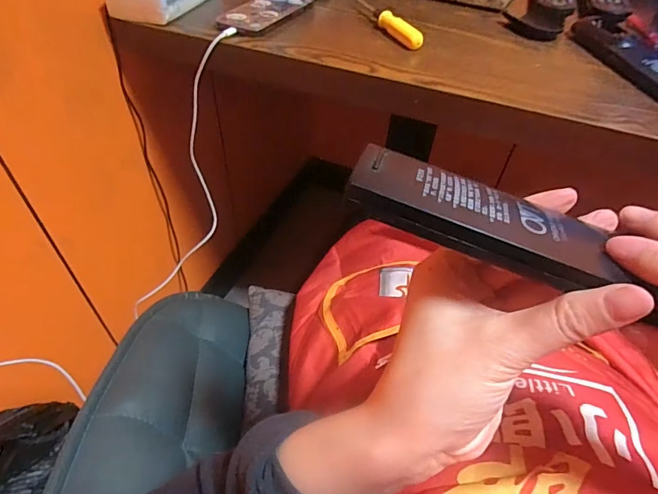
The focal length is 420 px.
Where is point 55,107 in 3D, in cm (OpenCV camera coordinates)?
(-35.7, -18.1, 54.1)

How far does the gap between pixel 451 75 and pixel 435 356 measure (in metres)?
0.401

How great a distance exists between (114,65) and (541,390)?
65.1 cm

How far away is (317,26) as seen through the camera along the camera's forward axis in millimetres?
572

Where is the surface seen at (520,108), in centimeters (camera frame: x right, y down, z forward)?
(19.0, -13.7, 43.7)

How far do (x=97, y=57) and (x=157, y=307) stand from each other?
36.6 centimetres

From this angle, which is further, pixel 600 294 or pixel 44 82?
pixel 44 82

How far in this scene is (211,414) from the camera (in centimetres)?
42.2

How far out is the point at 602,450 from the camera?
0.809 feet

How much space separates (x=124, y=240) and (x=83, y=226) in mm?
88

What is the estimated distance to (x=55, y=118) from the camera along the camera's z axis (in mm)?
546

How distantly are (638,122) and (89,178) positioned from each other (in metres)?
0.695

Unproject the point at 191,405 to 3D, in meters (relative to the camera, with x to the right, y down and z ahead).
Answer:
(-0.137, 0.158, 0.406)

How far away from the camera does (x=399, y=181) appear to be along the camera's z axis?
0.543 ft

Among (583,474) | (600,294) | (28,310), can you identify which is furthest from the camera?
(28,310)

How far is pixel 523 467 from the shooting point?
22.1cm

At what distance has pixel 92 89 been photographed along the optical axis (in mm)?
581

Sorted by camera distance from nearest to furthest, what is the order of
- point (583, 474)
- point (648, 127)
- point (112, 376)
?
point (583, 474) < point (112, 376) < point (648, 127)

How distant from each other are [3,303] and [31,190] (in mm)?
159

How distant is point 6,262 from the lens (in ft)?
1.790

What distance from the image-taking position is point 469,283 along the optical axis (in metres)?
0.192

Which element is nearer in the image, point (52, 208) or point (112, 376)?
point (112, 376)
